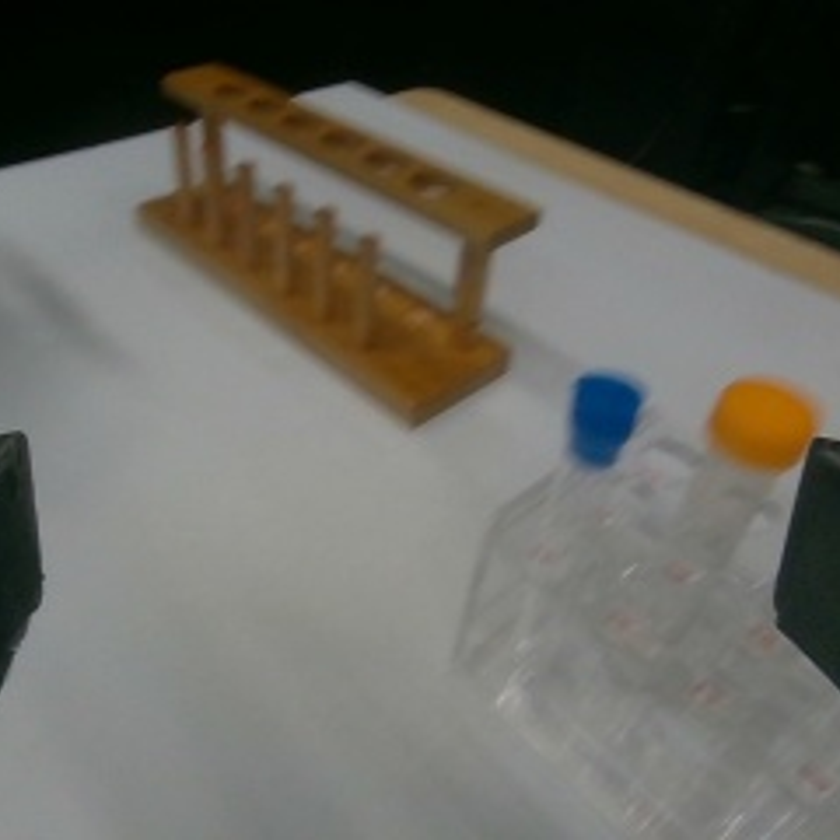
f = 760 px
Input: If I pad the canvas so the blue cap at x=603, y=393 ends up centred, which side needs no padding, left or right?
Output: left
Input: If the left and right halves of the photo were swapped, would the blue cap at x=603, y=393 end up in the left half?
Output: yes
